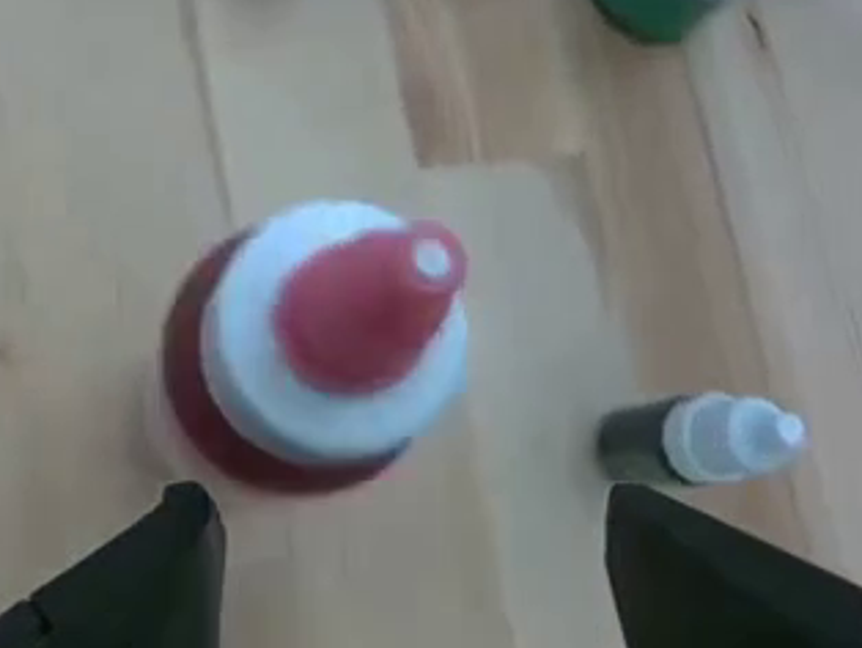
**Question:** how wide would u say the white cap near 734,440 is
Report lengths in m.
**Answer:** It measures about 0.015 m.

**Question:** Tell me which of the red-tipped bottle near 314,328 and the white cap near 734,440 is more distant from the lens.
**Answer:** I think the white cap.

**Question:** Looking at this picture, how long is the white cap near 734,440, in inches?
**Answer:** It measures roughly 1.0 in.

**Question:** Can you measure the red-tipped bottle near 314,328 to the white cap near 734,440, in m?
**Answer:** I'd say 0.112 m.

